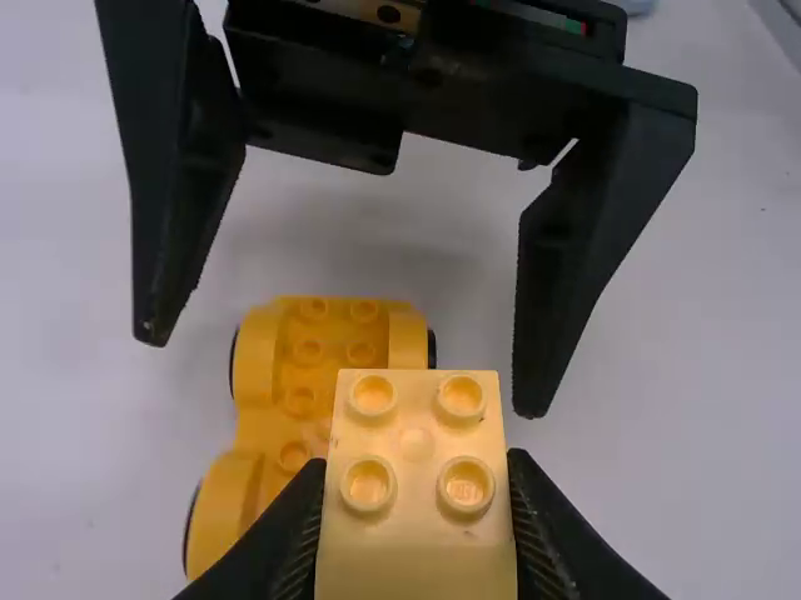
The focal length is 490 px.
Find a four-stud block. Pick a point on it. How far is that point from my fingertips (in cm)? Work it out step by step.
Where the fingertips would meet: at (413, 481), depth: about 9.5 cm
Four-stud block: at (416, 489), depth: about 8.2 cm
Forward = object depth - fingertip depth = 8.2 - 9.5 = -1.3 cm
Right of the fingertips: about 0.0 cm
Down from the fingertips: about -0.3 cm
Straight-line distance = sqrt(forward^2 + right^2 + down^2) = sqrt((-1.3)^2 + 0.0^2 + (-0.3)^2) = 1.3 cm
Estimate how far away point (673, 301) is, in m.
0.20
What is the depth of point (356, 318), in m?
0.15
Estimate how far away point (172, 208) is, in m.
0.11
